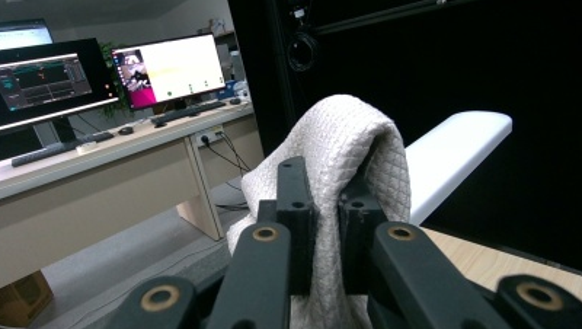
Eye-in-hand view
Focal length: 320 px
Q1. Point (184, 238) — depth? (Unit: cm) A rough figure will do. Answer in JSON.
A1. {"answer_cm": 208}

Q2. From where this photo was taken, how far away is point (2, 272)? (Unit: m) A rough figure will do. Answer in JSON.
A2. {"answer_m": 1.30}

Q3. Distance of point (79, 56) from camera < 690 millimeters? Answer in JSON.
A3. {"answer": false}

